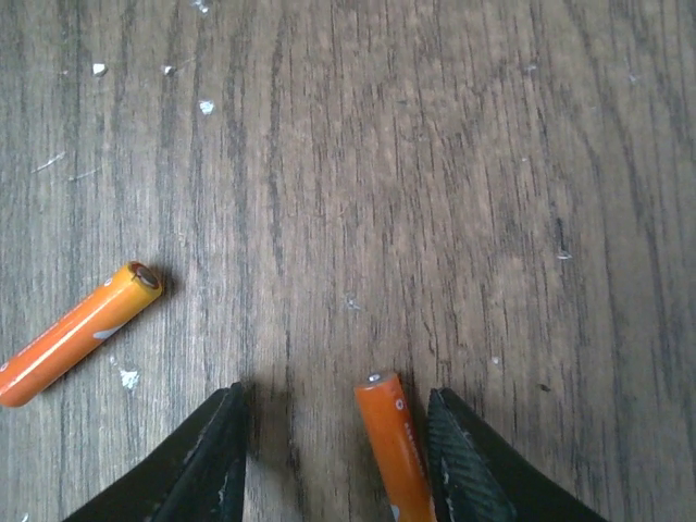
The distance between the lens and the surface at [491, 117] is 10.0 cm.
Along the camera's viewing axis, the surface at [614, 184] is 9.8 cm out.
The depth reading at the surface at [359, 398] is 9.6 cm.
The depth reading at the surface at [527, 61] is 10.0 cm.
